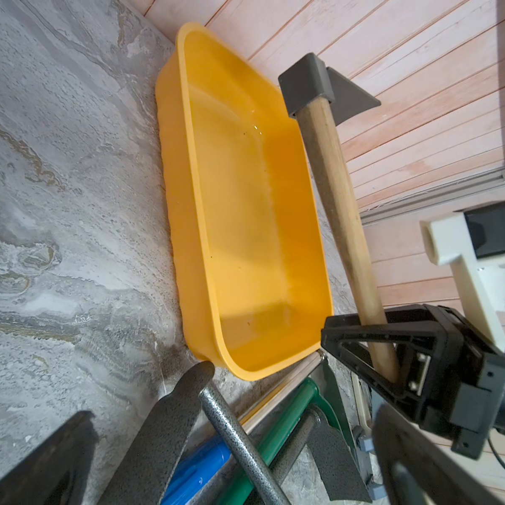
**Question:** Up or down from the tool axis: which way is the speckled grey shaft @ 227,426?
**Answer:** down

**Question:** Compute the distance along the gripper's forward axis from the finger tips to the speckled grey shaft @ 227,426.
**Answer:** 10.7 centimetres

